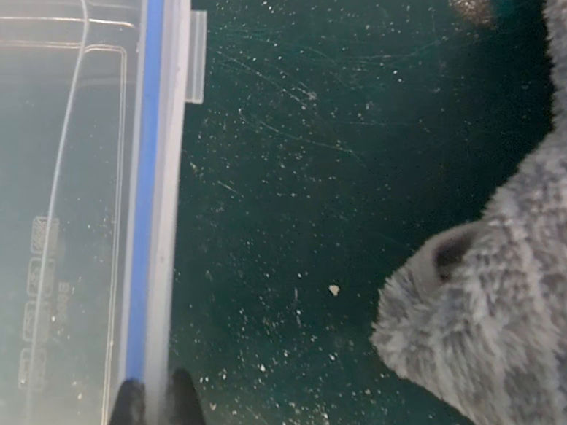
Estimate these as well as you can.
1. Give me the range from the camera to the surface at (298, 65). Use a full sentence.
The z-distance from the camera to the surface at (298, 65) is 198 mm.
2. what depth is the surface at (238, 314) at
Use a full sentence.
From the viewpoint of this photo, the surface at (238, 314) is 189 mm away.
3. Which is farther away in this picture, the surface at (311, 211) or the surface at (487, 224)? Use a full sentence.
Seen from the camera, of the surface at (311, 211) and the surface at (487, 224) the further one is the surface at (311, 211).
